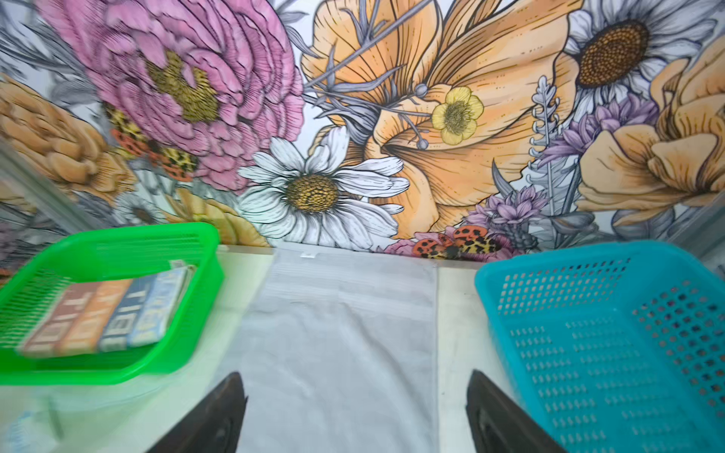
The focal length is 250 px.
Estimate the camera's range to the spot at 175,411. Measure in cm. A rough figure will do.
Around 37 cm
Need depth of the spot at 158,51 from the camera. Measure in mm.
Around 333 mm
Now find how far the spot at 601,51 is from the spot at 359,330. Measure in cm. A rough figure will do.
Around 43 cm
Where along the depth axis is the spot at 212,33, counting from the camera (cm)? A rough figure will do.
Around 31 cm
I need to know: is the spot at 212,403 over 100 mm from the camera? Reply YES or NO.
NO
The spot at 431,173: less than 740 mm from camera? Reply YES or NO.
YES
